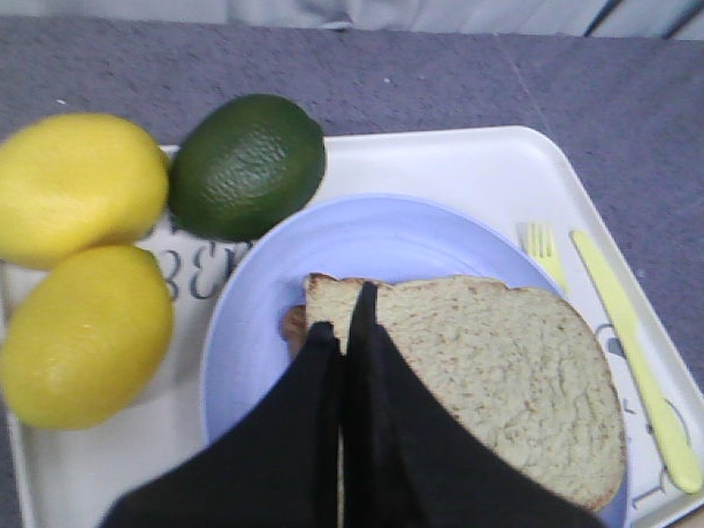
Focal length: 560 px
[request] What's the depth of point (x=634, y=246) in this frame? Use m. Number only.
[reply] 0.440
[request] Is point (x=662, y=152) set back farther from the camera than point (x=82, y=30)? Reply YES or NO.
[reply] YES
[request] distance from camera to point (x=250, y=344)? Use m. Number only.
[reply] 0.291
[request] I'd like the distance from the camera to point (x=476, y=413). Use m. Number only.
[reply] 0.249
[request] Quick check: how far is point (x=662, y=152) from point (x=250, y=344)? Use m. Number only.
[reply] 0.425
